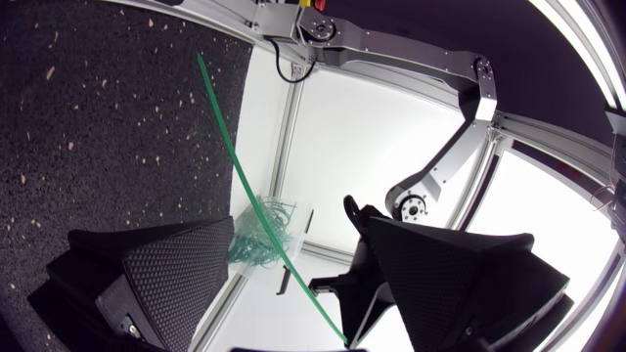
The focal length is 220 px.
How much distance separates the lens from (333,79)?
27.68 inches

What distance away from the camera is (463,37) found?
5.886ft

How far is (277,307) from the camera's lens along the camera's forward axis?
2.055ft

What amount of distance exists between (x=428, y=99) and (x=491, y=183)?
40.3 centimetres

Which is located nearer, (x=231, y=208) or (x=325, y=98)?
(x=231, y=208)

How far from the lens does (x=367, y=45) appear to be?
283 millimetres

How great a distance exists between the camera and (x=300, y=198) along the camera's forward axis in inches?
33.99

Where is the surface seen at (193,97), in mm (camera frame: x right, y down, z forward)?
(-139, -85, 247)

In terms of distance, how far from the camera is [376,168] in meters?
0.768

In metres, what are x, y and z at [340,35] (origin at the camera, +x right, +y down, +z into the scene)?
(0.052, -0.183, 0.273)

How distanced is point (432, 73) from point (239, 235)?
52.6 cm

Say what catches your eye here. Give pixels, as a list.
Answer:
- bin (264,235)
- tie (246,186)

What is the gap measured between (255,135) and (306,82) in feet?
0.990

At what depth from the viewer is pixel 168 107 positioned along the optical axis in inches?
8.23

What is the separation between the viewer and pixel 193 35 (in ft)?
0.660

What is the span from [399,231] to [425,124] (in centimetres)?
73.9

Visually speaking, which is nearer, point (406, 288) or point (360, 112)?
point (406, 288)

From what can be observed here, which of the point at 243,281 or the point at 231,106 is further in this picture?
the point at 243,281
